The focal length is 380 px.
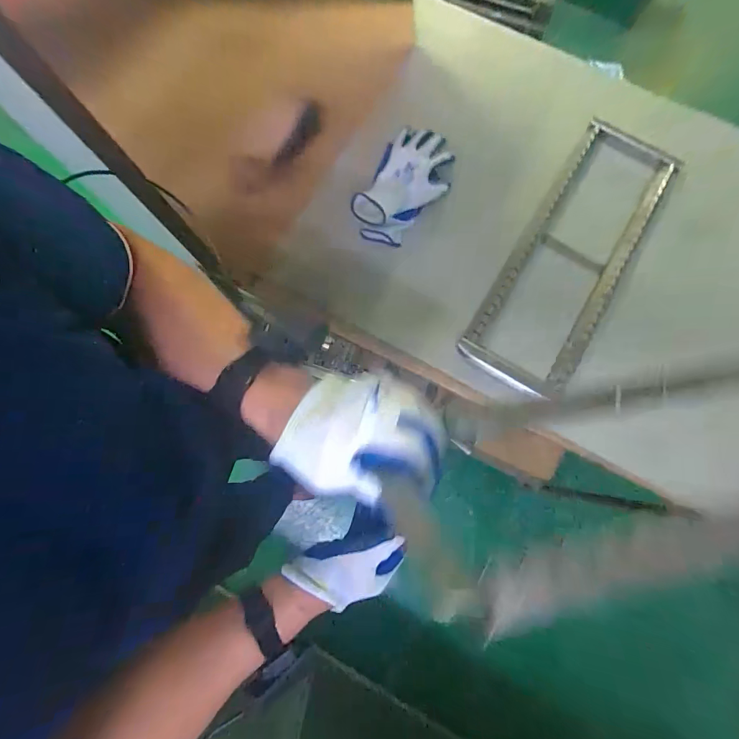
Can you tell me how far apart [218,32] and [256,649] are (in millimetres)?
1420

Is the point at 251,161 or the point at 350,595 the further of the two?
the point at 251,161

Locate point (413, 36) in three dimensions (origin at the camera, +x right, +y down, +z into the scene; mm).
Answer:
(92, -696, 796)

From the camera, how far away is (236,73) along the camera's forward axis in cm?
109.1

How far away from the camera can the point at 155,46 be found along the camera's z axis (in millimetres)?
1084

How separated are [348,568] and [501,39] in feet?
3.309

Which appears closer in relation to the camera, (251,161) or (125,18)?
(251,161)

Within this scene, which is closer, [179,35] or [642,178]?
[642,178]

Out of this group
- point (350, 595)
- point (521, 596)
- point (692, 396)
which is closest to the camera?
point (350, 595)

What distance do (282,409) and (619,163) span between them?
78.8 centimetres

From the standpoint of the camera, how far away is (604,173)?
2.395 ft

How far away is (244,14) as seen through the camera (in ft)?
3.362

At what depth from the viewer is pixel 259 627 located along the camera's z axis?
0.388 m

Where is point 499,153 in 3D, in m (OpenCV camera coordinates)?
(0.292, -0.485, 0.858)

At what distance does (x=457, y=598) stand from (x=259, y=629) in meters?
0.803

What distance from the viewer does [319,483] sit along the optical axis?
0.266 meters

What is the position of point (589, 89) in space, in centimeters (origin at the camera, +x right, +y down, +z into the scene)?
(42.8, -54.4, 74.1)

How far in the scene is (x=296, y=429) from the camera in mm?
263

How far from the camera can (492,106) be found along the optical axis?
0.824m

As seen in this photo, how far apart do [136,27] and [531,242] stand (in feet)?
4.247

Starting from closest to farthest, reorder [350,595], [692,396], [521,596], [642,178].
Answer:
1. [350,595]
2. [692,396]
3. [642,178]
4. [521,596]

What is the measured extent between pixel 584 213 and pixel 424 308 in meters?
0.431

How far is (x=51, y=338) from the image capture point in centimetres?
22.9
